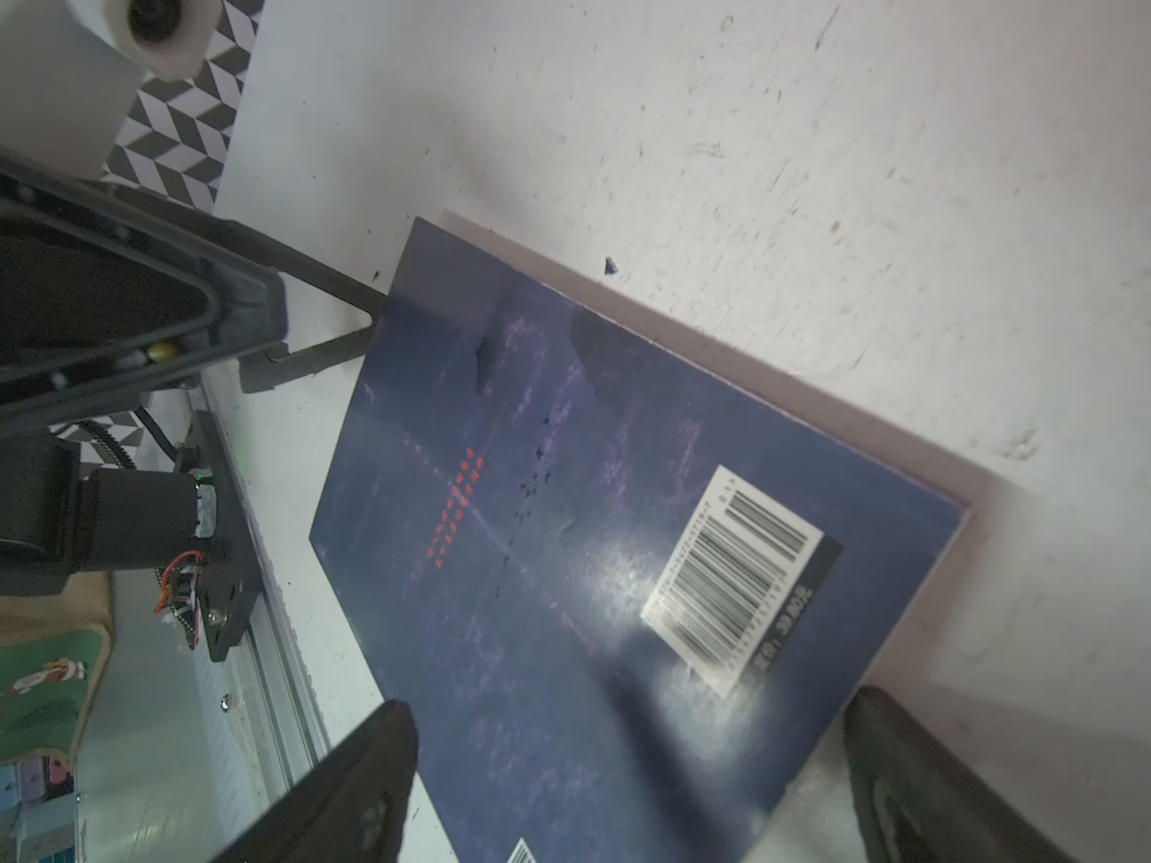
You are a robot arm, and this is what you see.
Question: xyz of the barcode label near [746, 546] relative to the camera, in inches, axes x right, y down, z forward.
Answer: (1.3, 0.8, 4.0)

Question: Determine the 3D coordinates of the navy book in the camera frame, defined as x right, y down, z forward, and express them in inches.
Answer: (0.4, 1.1, 4.6)

